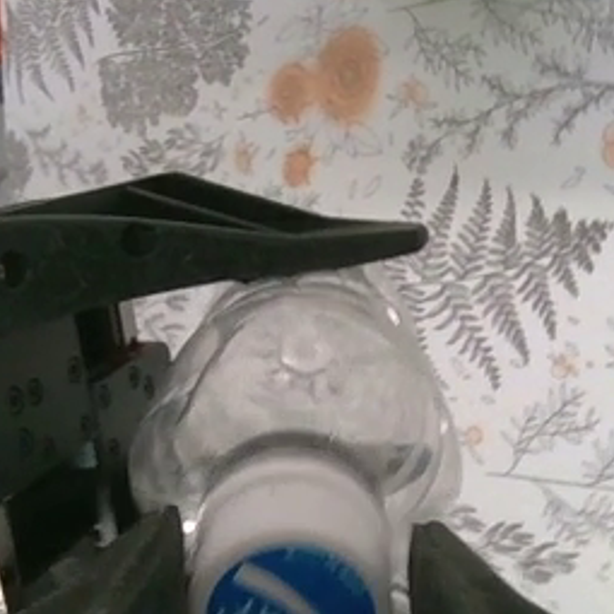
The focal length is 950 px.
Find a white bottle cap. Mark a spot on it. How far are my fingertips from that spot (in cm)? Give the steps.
Where the fingertips would meet: at (294, 534), depth ≈ 14.9 cm
White bottle cap: at (292, 538), depth ≈ 12.9 cm
Ahead = object depth - fingertip depth = 12.9 - 14.9 = -2.0 cm
Right of the fingertips ≈ 0.0 cm
Down from the fingertips ≈ -0.2 cm
Total distance = sqrt(ahead^2 + right^2 + down^2) = sqrt((-2.0)^2 + 0.0^2 + (-0.2)^2) = 2.0 cm
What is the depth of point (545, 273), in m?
0.404
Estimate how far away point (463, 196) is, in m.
0.428
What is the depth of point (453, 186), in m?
0.432
